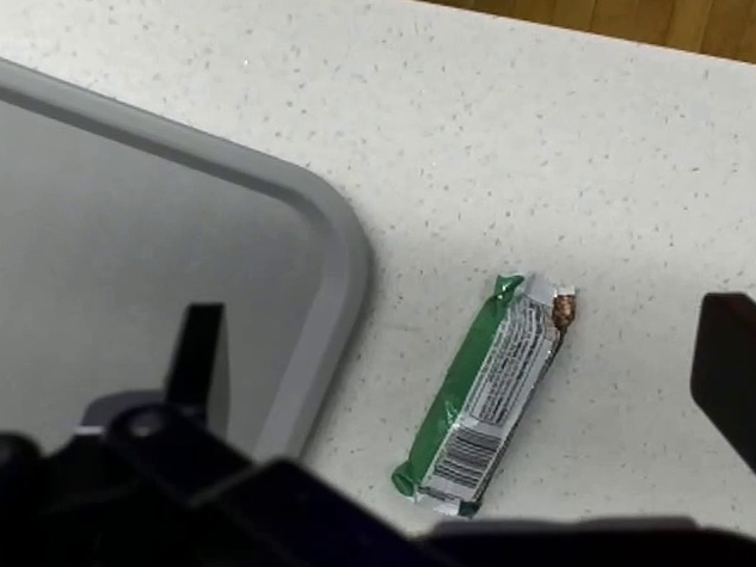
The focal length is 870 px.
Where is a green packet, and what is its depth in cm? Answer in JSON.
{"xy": [484, 395], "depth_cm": 43.0}
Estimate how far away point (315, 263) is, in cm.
43.2
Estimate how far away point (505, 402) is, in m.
0.43
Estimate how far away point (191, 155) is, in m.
0.40
